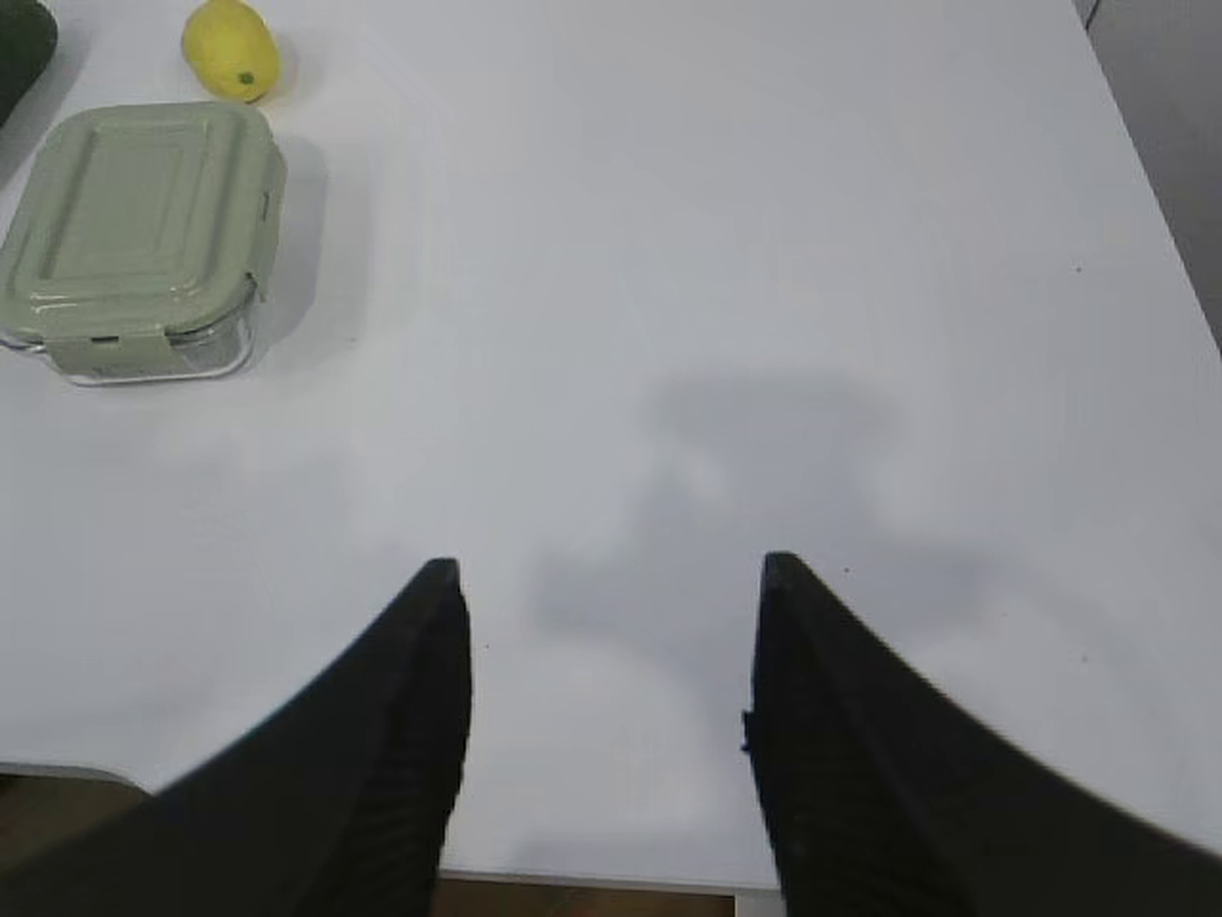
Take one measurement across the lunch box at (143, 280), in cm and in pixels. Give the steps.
Physical size ≈ 12.3 cm
Opposite edges: (143, 106), (143, 381)
Size in pixels = 381 − 106 = 275 px
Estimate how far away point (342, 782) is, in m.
0.071
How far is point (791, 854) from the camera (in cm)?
10.1
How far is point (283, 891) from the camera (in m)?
0.057
